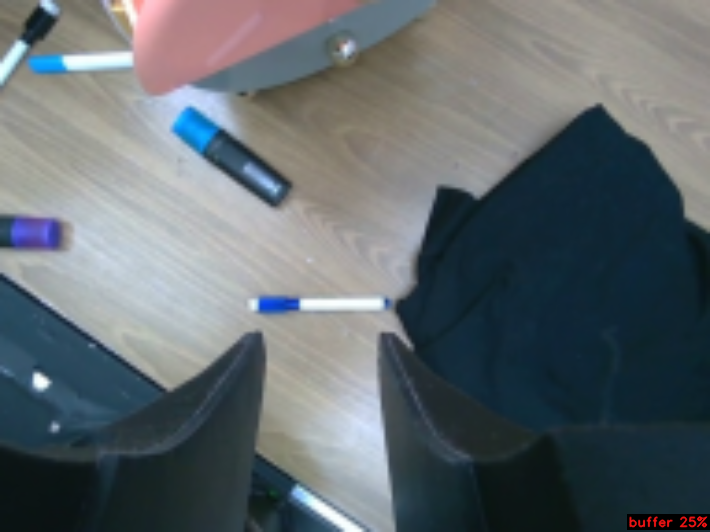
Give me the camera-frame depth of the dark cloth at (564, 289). 0.376m.
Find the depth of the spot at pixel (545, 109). 0.399m.
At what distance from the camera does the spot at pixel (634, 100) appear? 0.397m.
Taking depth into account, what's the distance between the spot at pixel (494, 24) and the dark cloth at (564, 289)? 0.218m.
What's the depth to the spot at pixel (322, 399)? 0.398m.
